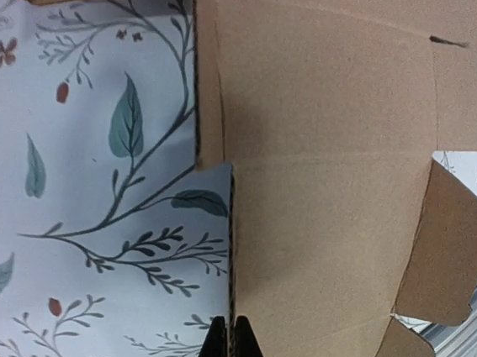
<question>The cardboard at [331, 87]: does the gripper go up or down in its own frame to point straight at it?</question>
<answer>Up</answer>
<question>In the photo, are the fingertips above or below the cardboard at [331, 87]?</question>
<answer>Below</answer>
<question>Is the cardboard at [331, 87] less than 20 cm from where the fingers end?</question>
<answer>Yes</answer>
